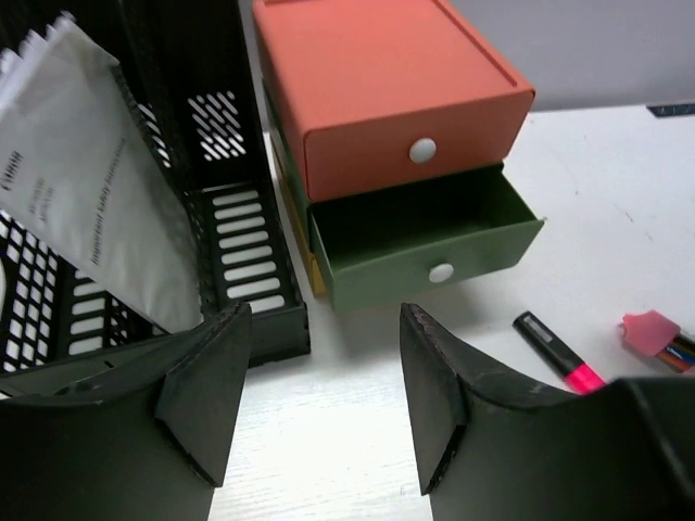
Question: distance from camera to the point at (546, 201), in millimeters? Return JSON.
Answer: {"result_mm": 561}

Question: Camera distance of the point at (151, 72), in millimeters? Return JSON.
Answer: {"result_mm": 380}

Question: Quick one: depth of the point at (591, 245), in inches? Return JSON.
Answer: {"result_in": 20.4}

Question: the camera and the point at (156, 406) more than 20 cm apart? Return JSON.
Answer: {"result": false}

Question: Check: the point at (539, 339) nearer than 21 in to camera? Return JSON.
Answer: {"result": true}

